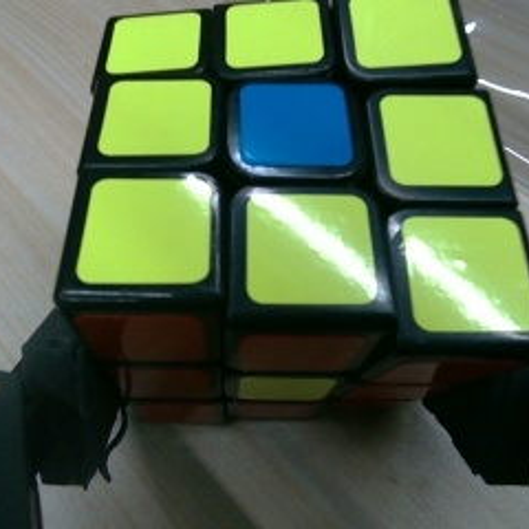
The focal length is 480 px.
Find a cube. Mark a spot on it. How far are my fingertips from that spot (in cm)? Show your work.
Where the fingertips would meet: at (266, 292), depth ≈ 11.2 cm
Cube: at (402, 38), depth ≈ 7.0 cm
Ahead = object depth − fingertip depth = 7.0 − 11.2 = -4.2 cm
Right of the fingertips ≈ 1.7 cm
Down from the fingertips ≈ -4.0 cm
Distance = √(ahead² + right² + down²) = √((-4.2)² + 1.7² + (-4.0)²) = 6.0 cm
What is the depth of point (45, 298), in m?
0.118
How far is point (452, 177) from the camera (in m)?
0.061
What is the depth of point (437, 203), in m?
0.061
